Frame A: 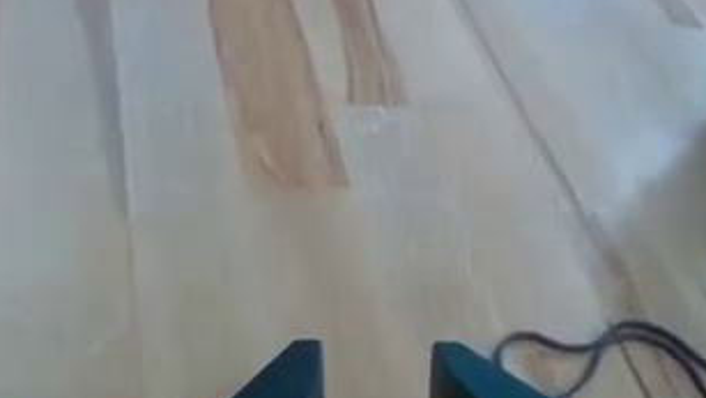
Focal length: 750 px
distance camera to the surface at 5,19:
31.0 cm
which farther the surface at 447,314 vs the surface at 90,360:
the surface at 447,314
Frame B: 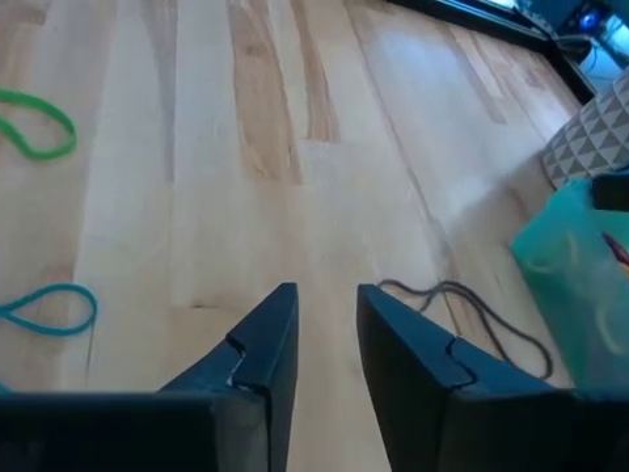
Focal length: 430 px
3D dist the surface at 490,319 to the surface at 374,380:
22.6 cm
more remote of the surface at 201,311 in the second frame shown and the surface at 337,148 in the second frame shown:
the surface at 337,148 in the second frame shown
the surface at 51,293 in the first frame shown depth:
23.2 cm
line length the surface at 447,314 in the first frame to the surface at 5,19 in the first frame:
21.6 cm
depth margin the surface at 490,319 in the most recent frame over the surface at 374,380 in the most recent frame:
19.9 cm
